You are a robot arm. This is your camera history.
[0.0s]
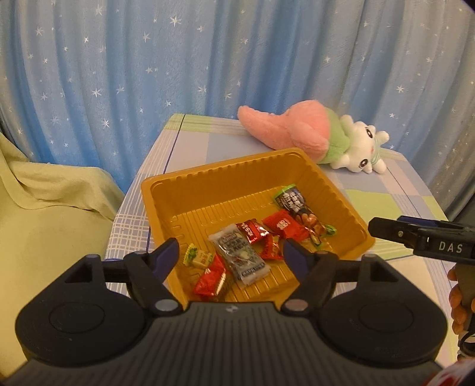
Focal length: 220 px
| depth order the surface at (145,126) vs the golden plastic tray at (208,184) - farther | The surface at (145,126). |
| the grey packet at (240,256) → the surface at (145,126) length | 58 centimetres. |
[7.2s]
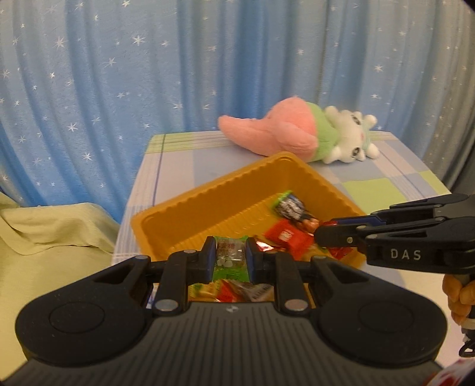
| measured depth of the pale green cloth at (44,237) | 62 centimetres. |
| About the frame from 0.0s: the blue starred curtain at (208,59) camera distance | 53 centimetres. |
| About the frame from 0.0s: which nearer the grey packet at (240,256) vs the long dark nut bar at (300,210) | The grey packet. |
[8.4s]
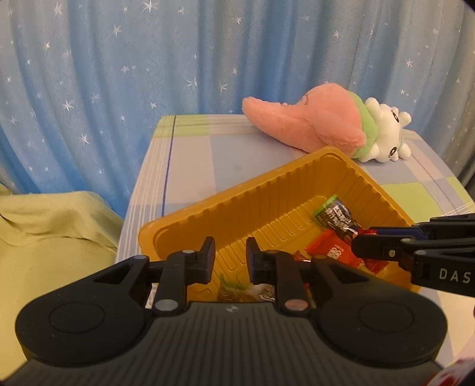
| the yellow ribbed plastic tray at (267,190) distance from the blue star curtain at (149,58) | 42 centimetres. |
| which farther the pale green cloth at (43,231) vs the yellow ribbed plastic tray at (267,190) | The pale green cloth. |
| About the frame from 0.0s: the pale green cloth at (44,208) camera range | 68 centimetres. |
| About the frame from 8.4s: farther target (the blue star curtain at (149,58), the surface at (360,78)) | The surface at (360,78). |
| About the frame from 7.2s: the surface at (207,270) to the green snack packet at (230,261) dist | 4 centimetres. |
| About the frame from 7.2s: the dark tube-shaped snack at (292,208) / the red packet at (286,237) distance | 6 centimetres. |
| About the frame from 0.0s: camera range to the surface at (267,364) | 4 centimetres. |
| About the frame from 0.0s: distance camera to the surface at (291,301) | 6 centimetres. |
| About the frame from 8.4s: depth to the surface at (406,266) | 10 centimetres. |
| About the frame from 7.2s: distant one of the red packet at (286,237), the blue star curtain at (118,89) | The blue star curtain. |
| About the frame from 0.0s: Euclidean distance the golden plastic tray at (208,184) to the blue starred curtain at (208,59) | 40 centimetres. |
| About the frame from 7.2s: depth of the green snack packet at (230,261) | 14 centimetres. |
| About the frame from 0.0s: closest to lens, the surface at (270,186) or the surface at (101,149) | The surface at (270,186). |
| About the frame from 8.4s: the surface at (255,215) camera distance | 26 centimetres. |
